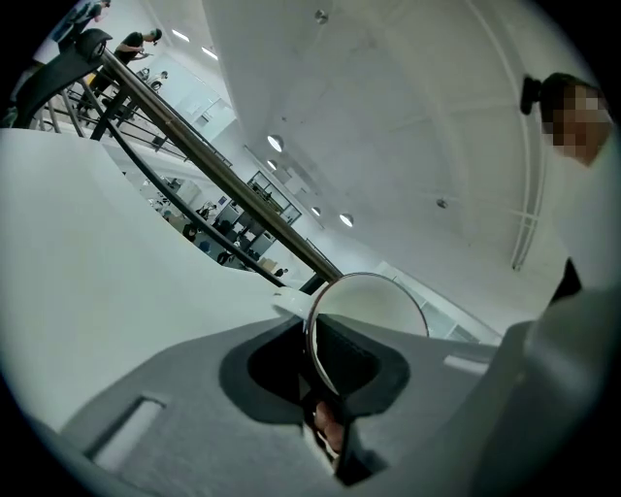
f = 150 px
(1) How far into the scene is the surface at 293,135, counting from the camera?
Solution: 3.88 m.
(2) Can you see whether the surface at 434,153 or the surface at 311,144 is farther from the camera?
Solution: Probably the surface at 311,144.
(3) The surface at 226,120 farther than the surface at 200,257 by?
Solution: My estimate is 2.85 m.
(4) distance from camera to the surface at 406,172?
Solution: Approximately 2.63 m.
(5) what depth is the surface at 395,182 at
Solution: 3.01 m, roughly.
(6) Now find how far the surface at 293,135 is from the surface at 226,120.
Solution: The distance is about 2.13 m.
